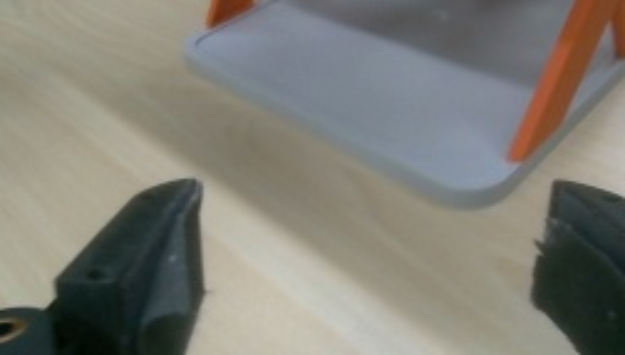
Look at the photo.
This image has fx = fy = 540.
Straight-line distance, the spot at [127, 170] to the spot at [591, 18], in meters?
Around 0.231 meters
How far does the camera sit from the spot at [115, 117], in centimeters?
Around 32.6 centimeters
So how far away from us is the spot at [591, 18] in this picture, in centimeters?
Around 21.6 centimeters
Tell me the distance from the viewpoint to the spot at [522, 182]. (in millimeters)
Around 238 millimeters
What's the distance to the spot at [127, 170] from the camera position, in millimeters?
Around 287 millimeters
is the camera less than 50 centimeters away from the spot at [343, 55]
Yes
